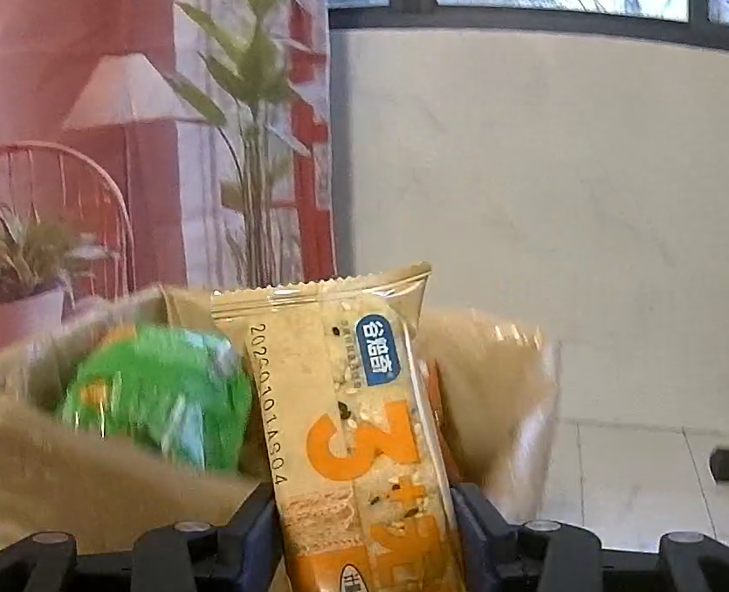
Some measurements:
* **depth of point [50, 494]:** 1 ft
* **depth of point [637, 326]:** 5 ft
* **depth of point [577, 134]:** 5 ft
